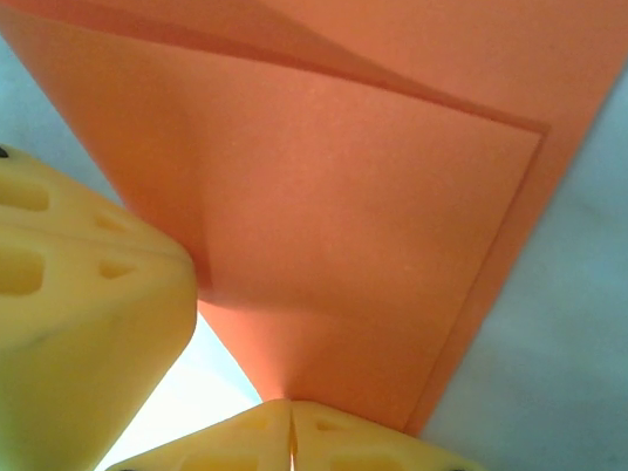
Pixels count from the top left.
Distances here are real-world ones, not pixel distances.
I want to know how far point 479,318 is from point 353,461. Answer: Around 2.9 centimetres
Say the depth of point 479,318. Answer: Around 6.3 centimetres
Find the depth of point 291,244. Answer: Around 7.2 centimetres
what is distance of point 330,297 to the camera Answer: Around 7.3 centimetres
